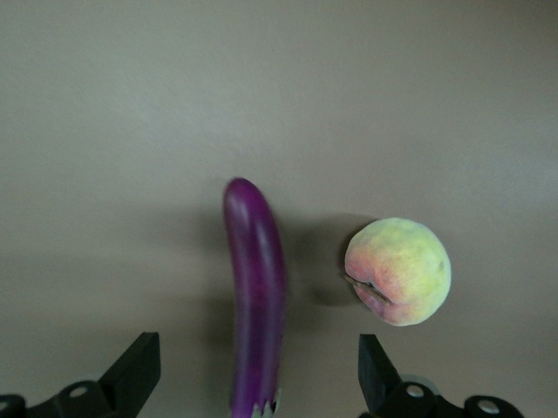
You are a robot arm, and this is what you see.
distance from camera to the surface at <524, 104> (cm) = 30.6
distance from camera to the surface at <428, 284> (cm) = 23.0
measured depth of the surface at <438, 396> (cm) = 10.3
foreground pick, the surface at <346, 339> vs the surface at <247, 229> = surface at <247, 229>
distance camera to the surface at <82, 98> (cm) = 25.7
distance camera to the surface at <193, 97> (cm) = 26.8
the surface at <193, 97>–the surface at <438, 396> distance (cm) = 25.1
